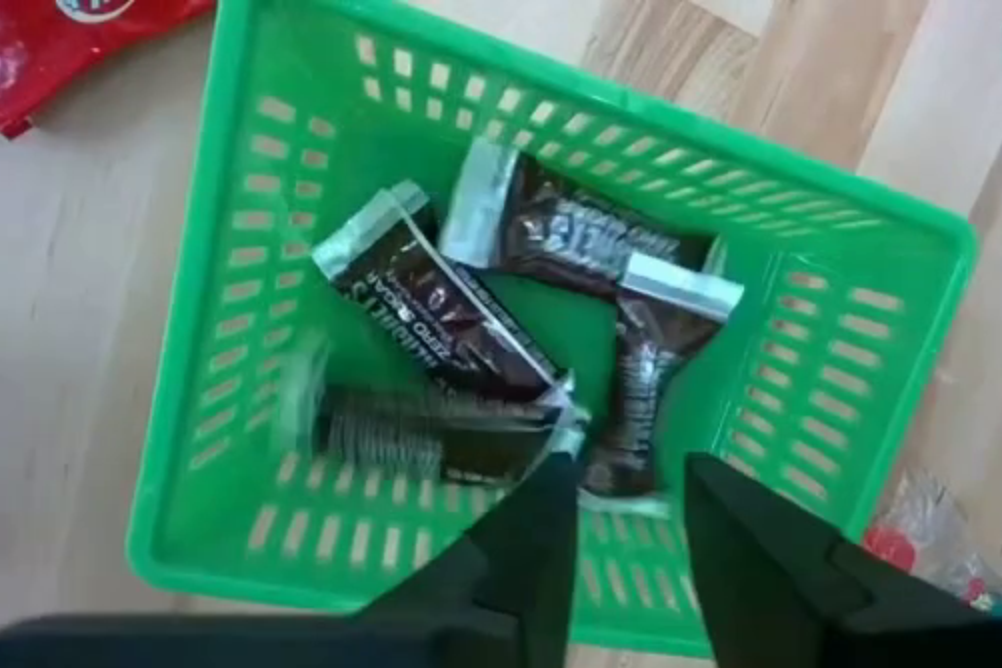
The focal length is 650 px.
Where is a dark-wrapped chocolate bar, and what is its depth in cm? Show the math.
Location: (423, 297)
Edges: (358, 213), (497, 396)
Span in pixels = √((497 - 358)² + (396 - 213)²) = 230 px
Real span ≈ 5.6 cm
Distance = focal length · real span / span in pixels = 650 · 5.6 / 230 = 15.8 cm
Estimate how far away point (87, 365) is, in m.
0.16
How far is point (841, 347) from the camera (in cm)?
16.3
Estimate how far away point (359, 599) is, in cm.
13.3
